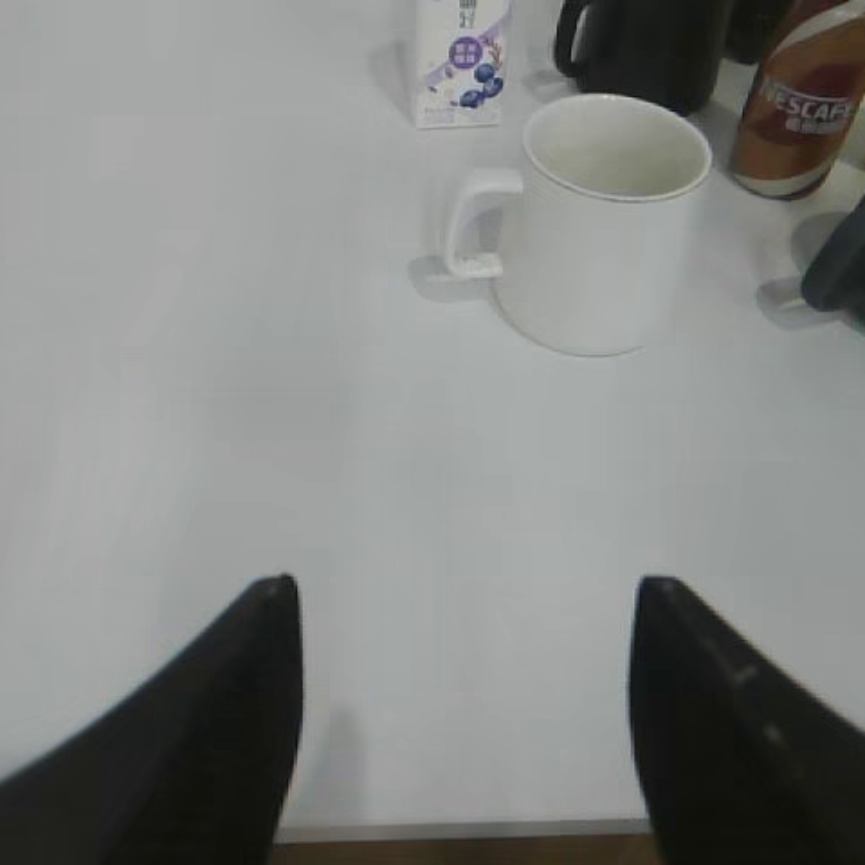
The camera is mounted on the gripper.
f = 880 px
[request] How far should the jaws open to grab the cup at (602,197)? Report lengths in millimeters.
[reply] I'd estimate 102 mm.
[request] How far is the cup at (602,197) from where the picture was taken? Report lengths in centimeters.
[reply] The camera is 35.7 cm from the cup at (602,197).
